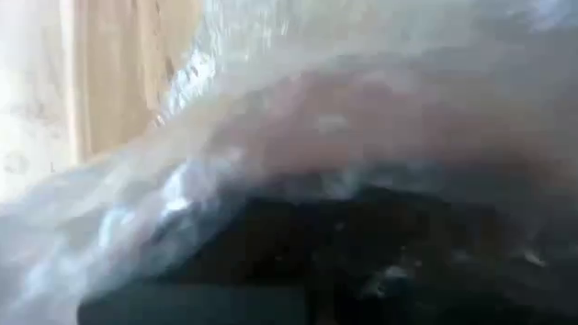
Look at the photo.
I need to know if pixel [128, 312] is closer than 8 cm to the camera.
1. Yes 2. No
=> 1. Yes
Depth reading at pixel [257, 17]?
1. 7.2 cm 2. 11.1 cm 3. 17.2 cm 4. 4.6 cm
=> 3. 17.2 cm
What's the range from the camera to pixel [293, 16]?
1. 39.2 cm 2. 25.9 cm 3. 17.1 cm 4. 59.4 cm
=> 3. 17.1 cm
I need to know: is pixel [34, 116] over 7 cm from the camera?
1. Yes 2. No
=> 1. Yes
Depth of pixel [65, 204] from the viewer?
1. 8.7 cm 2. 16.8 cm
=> 2. 16.8 cm
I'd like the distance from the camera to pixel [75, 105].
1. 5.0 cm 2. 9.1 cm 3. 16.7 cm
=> 3. 16.7 cm
